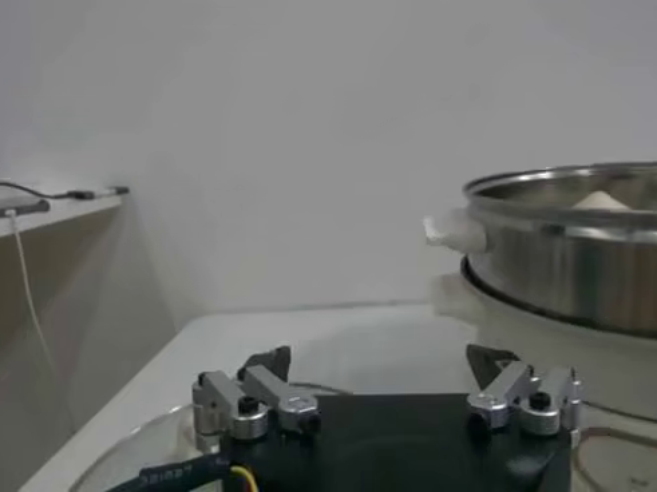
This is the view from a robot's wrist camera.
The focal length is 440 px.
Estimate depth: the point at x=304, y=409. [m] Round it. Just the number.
0.16
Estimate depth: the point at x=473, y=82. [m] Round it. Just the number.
0.63
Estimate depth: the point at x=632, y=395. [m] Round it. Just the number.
0.25
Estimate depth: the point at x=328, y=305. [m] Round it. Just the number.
0.74
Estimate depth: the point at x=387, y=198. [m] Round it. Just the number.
0.69
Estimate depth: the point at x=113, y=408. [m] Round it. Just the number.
0.51
